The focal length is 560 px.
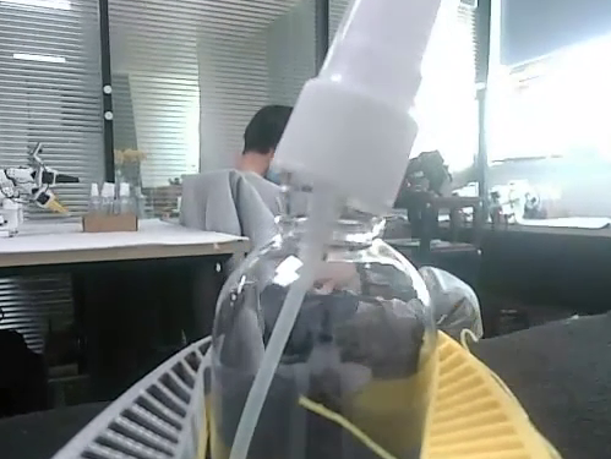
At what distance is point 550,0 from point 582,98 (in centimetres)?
53.4

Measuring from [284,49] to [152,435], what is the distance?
9.638 feet

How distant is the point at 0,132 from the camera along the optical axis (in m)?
2.262

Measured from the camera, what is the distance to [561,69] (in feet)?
8.607

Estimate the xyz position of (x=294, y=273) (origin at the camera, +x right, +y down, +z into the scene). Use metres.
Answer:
(-0.002, 0.008, 0.098)

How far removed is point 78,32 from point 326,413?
2650 millimetres

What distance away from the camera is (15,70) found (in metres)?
2.287

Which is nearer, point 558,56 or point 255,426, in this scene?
point 255,426

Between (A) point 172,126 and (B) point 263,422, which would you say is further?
(A) point 172,126

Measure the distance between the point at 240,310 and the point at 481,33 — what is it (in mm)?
3041

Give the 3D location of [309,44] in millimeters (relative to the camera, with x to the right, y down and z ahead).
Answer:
(19, -963, 2932)

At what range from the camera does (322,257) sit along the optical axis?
98 mm

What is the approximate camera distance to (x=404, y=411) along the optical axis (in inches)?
3.83

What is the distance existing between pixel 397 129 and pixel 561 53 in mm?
2894

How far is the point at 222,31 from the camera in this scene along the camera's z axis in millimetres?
2718

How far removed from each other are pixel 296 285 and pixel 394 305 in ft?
0.058

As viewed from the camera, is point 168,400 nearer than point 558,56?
Yes

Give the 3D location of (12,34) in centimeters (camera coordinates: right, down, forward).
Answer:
(-119.2, -79.2, 228.1)

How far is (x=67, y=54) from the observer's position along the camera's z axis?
238.3 centimetres

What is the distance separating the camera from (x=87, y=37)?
2.416 m

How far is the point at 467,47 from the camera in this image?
2.819m
